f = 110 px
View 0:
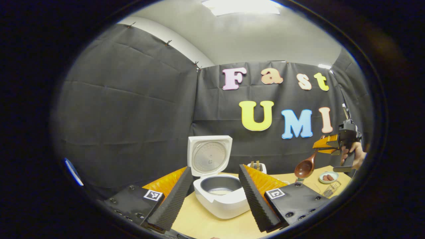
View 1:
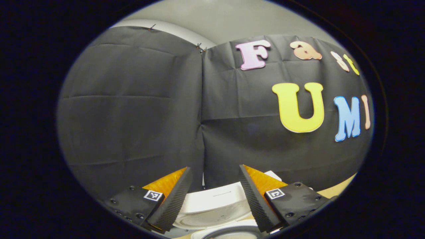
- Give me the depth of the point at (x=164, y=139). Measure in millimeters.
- Approx. 605 mm
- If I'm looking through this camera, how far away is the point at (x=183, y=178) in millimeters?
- Approx. 113 mm
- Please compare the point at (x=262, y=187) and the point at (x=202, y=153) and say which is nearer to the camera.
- The point at (x=262, y=187)
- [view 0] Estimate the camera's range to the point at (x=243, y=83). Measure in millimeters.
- Approx. 1113 mm
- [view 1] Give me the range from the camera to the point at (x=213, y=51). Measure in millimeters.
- Approx. 883 mm
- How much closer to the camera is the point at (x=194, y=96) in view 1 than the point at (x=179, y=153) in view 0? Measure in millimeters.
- 201 mm
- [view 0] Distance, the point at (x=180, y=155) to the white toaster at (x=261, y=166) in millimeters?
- Approx. 800 mm
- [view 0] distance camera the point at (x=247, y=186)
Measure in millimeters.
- Approx. 96 mm
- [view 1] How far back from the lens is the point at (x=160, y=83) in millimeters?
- Approx. 599 mm
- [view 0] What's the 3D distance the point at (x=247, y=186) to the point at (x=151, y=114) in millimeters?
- Approx. 917 mm
